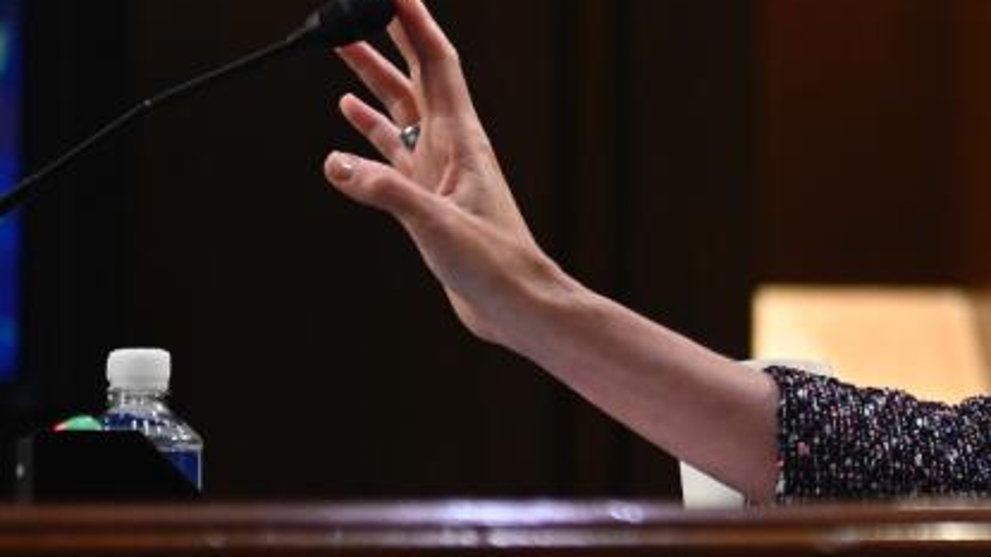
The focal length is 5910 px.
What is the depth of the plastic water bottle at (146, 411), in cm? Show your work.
Endpoints: (144, 347), (198, 492)
True span ≈ 11.0 cm
Apparent span = sqrt((198 - 144)^2 + (492 - 347)^2) = 155 px
Distance from the camera = focal length * true span / apparent span = 5910 * 11.0 / 155 = 419.4 cm
